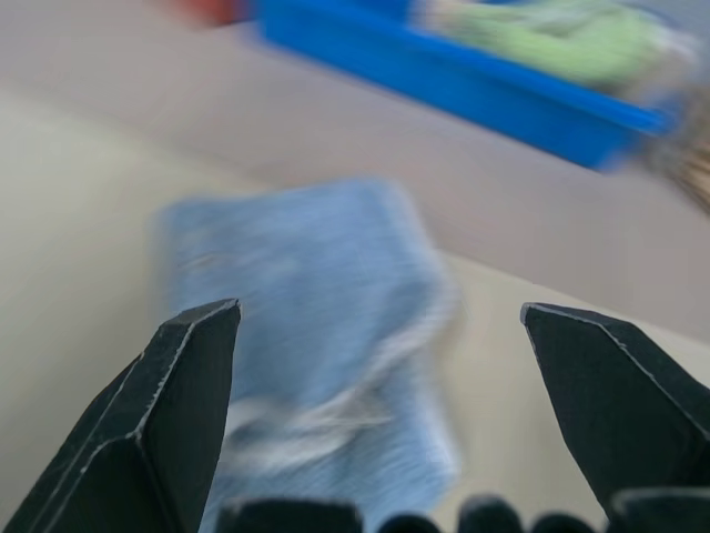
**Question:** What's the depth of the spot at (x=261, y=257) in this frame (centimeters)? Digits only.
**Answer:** 21.0

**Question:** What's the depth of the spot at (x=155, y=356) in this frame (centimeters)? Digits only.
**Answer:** 6.9

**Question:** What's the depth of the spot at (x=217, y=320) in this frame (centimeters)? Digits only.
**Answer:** 8.5

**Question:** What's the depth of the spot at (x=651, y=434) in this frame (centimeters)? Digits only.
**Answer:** 6.4

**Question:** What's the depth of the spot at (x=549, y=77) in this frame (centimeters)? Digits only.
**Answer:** 31.6

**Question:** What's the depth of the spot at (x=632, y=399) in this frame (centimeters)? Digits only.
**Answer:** 6.7

